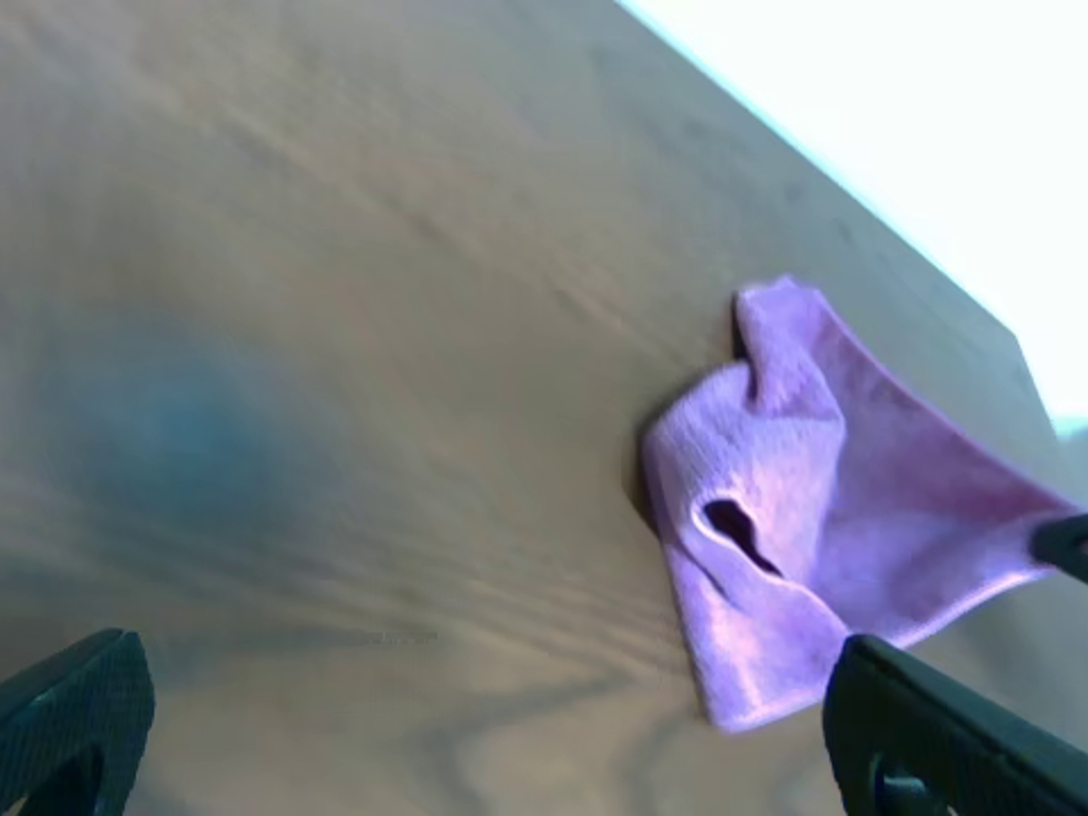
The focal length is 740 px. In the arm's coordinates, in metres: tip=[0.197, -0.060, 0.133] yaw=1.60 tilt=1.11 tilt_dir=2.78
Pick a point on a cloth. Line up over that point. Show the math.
Cloth: pixel (846, 522)
Where the gripper would land: (148, 743)
Gap right in the image: about 0.332 m
Gap up in the image: about 0.130 m
Image right, in the arm's axes = (cos(yaw), sin(yaw)) = (cos(1.60), sin(1.60)) = (-0.029, 1.000)
Image up, in the arm's axes = (-sin(yaw), cos(yaw)) = (-1.000, -0.029)
Move = gap right * image right + gap up * image up = 0.332 * (-0.029, 1.000) + 0.130 * (-1.000, -0.029) = (-0.140, 0.328) m
Goal = tip + move = (0.197, -0.060) + (-0.140, 0.328) = (0.057, 0.268) m
Distance to move = sqrt((-0.140)^2 + 0.328^2) = 0.357 m
Lined up before the move (within 0.02 m)? 0.357 >= 0.02, so no
